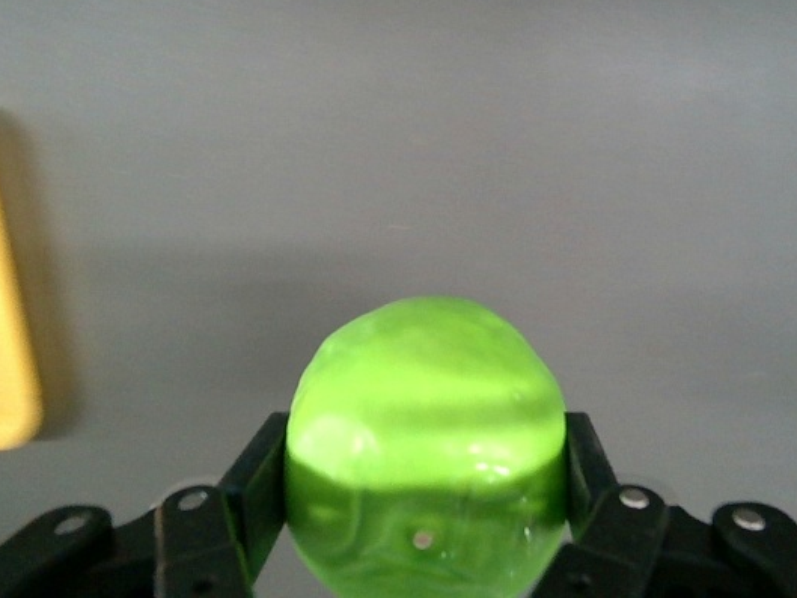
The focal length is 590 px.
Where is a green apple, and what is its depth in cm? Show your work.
Pixel: (427, 458)
Opposite edges: (287, 447), (562, 447)
Size in pixels = 562 - 287 = 275 px
Real size ≈ 6.5 cm
Distance from the camera = focal length × real size / size in pixels = 590 × 6.5 / 275 = 13.9 cm
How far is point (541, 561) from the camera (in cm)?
13.7
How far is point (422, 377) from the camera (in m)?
0.136
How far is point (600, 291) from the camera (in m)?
0.429
